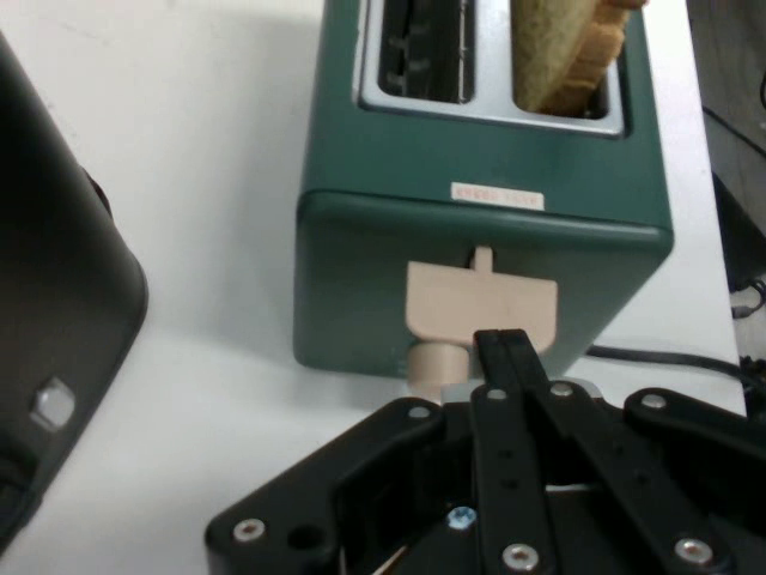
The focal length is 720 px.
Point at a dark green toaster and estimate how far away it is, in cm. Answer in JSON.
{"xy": [372, 276], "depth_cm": 27.0}
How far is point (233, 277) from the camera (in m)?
0.402
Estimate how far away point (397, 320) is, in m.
0.305
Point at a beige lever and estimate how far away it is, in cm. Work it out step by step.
Position in the image: (461, 301)
Opposite edges: (406, 324), (557, 317)
Size in the image = sqrt((557 - 406)**2 + (324 - 317)**2) = 151 px
Actual size ~ 5.1 cm
Distance = focal length * actual size / size in the image = 720 * 5.1 / 151 = 24.3 cm
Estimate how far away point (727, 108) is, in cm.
125.7
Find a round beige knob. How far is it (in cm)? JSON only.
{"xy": [430, 363], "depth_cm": 23.3}
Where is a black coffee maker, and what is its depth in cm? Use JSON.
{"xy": [48, 301], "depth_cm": 28.4}
